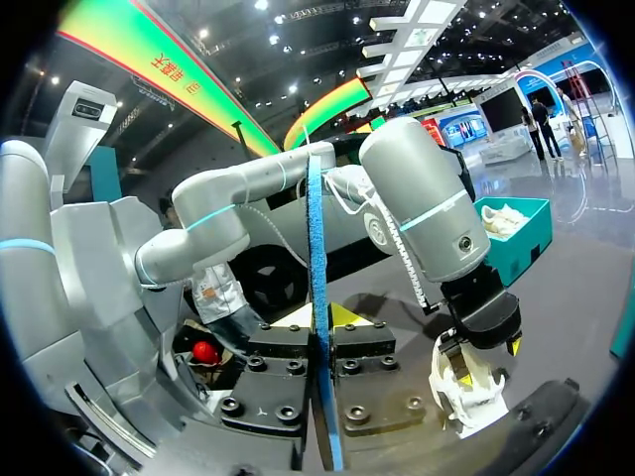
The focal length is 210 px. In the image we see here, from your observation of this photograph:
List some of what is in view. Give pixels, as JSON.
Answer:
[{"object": "insole", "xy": [318, 298]}]

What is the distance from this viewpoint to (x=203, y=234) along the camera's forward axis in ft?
1.168

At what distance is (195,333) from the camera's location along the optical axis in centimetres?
157.2

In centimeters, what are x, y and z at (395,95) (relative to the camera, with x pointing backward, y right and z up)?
(-583.8, 259.6, 458.1)

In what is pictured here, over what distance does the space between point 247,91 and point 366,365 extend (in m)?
6.242

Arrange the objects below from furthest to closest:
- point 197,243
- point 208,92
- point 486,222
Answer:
point 208,92, point 486,222, point 197,243

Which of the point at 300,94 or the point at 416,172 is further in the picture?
the point at 300,94

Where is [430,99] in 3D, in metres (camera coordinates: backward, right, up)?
(-5.847, 4.034, 4.733)

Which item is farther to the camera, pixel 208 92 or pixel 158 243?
pixel 208 92

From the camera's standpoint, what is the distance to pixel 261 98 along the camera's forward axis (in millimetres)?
5060

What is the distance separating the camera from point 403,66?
16.492 ft

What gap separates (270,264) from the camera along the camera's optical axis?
2.732 m

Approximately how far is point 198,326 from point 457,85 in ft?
31.522

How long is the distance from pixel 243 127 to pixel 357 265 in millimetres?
5030

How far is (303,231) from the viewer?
269.1cm

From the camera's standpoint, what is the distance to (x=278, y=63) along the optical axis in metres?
4.089

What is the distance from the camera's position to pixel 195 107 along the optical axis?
13.702ft

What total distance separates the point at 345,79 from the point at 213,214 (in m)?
6.973
